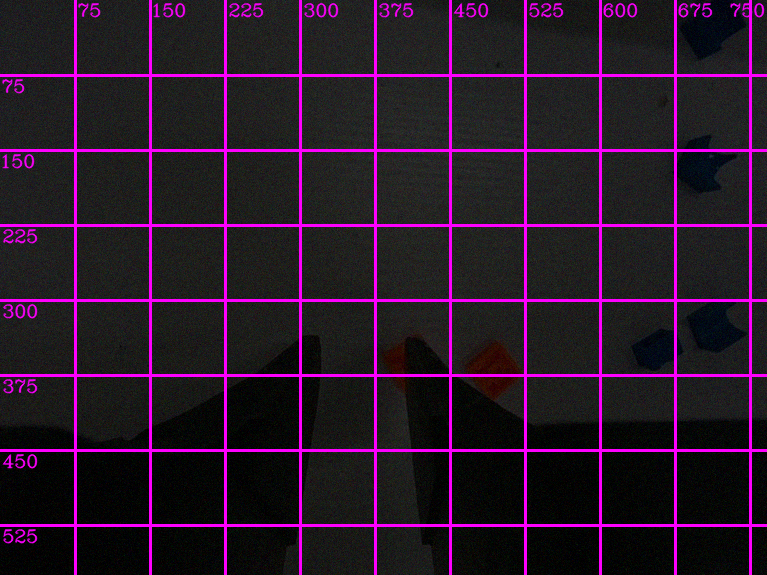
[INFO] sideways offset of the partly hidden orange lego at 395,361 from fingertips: Right: 0.9 centimetres
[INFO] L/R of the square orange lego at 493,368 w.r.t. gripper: Right
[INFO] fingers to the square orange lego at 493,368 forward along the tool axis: 0.7 centimetres
